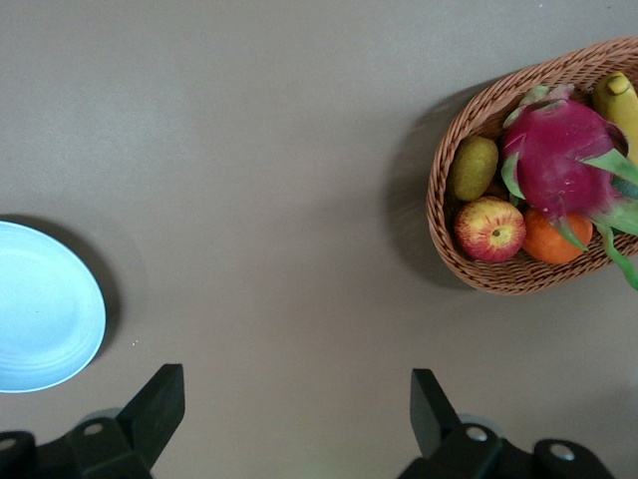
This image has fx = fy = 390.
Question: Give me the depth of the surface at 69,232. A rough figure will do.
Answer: 41 cm

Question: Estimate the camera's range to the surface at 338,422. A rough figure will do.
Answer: 54 cm

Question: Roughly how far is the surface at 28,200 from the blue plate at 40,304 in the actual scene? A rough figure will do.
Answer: 12 cm

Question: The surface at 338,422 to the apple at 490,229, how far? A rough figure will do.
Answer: 34 cm

